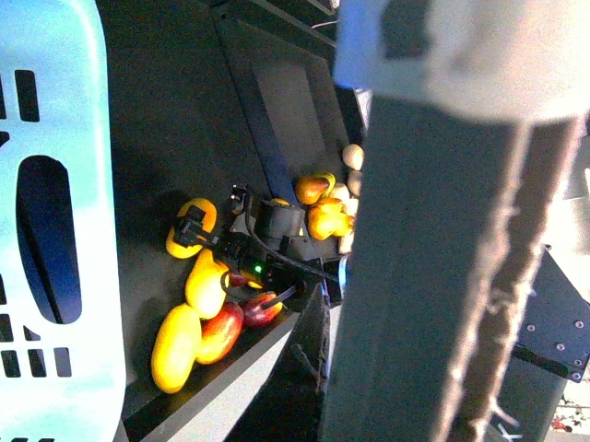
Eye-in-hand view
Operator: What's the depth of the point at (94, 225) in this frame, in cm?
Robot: 18.6 cm
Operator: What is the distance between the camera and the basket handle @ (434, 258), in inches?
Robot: 2.4 in
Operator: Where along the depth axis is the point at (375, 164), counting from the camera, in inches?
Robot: 2.6 in
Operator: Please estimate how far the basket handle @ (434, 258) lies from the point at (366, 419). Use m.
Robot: 0.031 m
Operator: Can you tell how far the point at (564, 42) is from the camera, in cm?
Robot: 6.2 cm
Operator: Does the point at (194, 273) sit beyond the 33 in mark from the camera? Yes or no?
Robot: no
